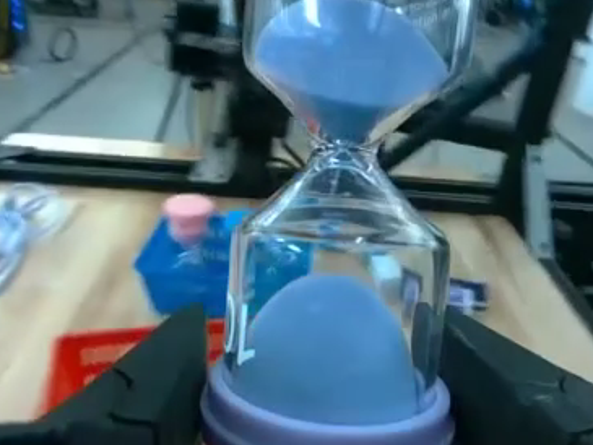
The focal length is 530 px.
### Find the distance between the hourglass located at (328, 231) and the camera.
A) 0.079 metres
B) 0.049 metres
A

### As seen in the photo, which lies farther from the camera: the spot at pixel (129, 176) or the spot at pixel (33, 367)?
A) the spot at pixel (129, 176)
B) the spot at pixel (33, 367)
A

### Is it the spot at pixel (143, 184) or the spot at pixel (33, 69) that's farther from the camera?
A) the spot at pixel (33, 69)
B) the spot at pixel (143, 184)
A

### What's the distance between the spot at pixel (33, 69) and the hourglass located at (328, 231)?
A) 2.096 metres
B) 4.500 metres
C) 0.977 metres
B

### What's the distance to the spot at pixel (340, 406) from the camera position?
A) 0.047 metres
B) 0.075 metres
B

### Estimate the camera's range to the spot at pixel (429, 171).
A) 1.229 metres
B) 0.832 metres
B

